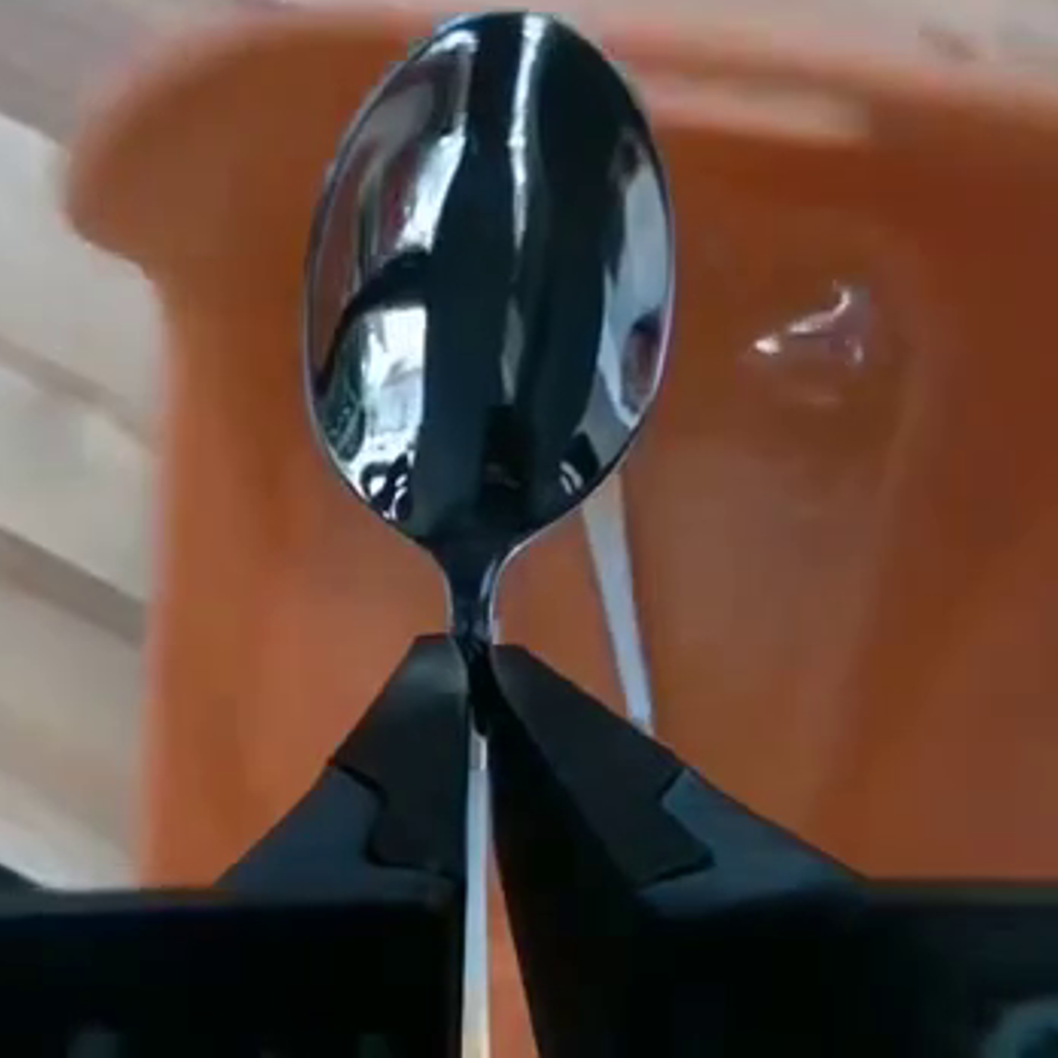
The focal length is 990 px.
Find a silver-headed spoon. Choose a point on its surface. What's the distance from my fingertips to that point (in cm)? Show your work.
Where the fingertips would meet: at (495, 680), depth ≈ 10.9 cm
Silver-headed spoon: at (490, 269), depth ≈ 9.4 cm
Forward = object depth - fingertip depth = 9.4 - 10.9 = -1.5 cm
Right of the fingertips ≈ -0.2 cm
Down from the fingertips ≈ -4.2 cm
Total distance = sqrt(forward^2 + right^2 + down^2) = sqrt((-1.5)^2 + (-0.2)^2 + (-4.2)^2) = 4.5 cm
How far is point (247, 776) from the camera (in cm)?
22.1
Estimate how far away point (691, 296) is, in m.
0.18
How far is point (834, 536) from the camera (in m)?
0.19
